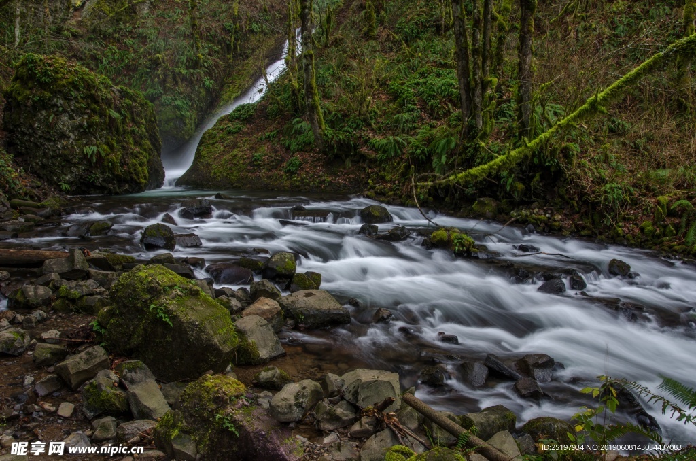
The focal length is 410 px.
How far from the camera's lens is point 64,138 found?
10.9 m

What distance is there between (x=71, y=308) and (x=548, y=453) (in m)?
4.70

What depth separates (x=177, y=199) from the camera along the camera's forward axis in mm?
11219

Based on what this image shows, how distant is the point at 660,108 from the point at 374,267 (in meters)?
9.64

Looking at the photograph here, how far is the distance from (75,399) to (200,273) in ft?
11.0

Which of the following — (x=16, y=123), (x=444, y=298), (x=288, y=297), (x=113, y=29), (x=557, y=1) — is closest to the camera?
(x=288, y=297)

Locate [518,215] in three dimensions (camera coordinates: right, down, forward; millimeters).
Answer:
(4250, -363, 10219)

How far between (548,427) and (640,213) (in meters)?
7.94

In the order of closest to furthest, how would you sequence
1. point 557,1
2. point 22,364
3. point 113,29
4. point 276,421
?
1. point 276,421
2. point 22,364
3. point 557,1
4. point 113,29

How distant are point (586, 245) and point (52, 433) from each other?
31.7 feet

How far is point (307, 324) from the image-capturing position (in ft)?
16.9

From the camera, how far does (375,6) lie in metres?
20.4

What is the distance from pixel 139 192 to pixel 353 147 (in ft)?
23.3

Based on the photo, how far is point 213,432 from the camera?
272 centimetres

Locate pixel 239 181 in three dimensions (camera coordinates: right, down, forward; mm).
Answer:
(-4095, -1861, 15523)

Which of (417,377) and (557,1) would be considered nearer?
(417,377)

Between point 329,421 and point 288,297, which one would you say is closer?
point 329,421

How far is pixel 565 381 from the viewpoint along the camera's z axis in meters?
4.49

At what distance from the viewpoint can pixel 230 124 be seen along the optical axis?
701 inches

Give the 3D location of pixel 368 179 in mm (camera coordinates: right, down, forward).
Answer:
(667, -1708, 13680)

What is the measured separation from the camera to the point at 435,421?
2.80 metres

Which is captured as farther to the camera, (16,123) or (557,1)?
(557,1)

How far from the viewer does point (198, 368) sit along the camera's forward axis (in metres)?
3.53
